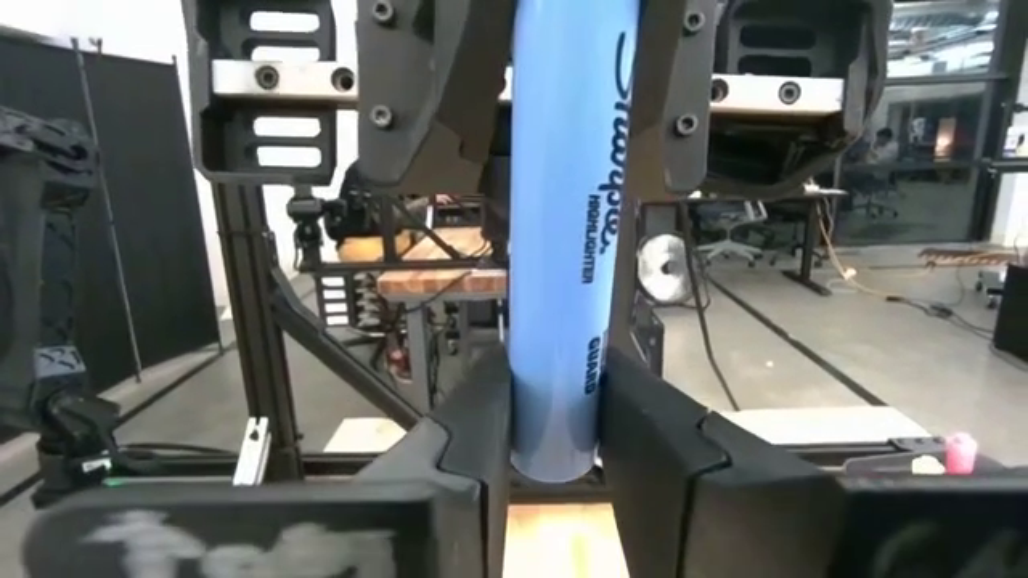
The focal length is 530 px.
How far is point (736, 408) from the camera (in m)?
2.44
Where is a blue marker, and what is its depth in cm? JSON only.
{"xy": [572, 32], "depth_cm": 6.6}
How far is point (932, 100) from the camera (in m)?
4.43
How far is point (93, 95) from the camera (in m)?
2.67
